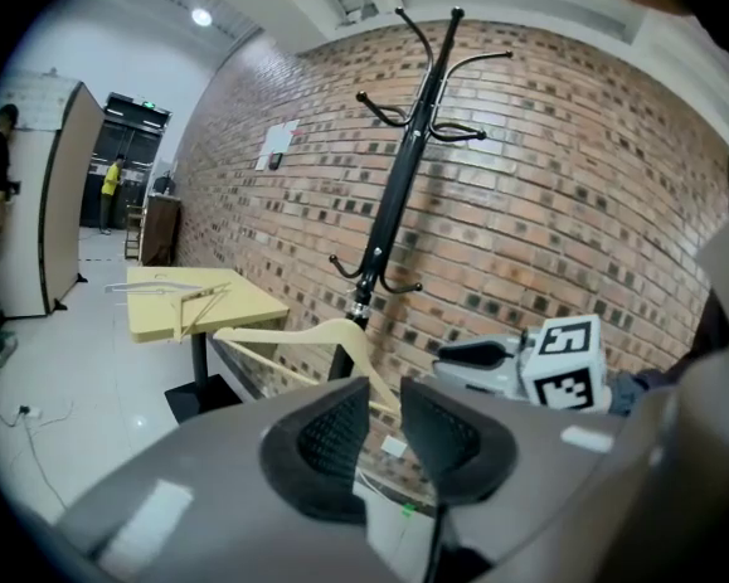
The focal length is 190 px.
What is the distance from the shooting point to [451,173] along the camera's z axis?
0.496 meters

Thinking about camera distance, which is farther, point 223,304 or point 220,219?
point 220,219

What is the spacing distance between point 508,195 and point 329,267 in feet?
2.149

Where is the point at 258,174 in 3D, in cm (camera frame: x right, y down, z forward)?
(-64.0, -68.8, 95.8)

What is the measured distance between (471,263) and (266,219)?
97.7 cm

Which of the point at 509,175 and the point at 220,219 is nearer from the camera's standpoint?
the point at 509,175

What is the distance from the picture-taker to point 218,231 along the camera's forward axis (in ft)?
4.042

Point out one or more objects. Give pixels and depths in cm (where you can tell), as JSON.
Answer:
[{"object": "rack", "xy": [399, 184], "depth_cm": 33.0}, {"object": "hanger", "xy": [305, 340]}]

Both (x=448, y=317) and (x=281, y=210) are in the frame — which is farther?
(x=281, y=210)

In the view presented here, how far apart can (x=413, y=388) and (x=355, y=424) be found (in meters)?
0.040

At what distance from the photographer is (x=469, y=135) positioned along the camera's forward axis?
0.254 metres

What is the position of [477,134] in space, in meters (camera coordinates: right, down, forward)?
(0.197, -0.284, 0.246)

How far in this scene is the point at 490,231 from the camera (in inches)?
18.16

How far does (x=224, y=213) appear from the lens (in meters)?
1.177

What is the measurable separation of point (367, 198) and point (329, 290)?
1.225ft

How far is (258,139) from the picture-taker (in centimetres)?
97.5

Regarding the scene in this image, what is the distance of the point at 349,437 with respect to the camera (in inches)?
3.58

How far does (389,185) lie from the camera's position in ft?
1.110
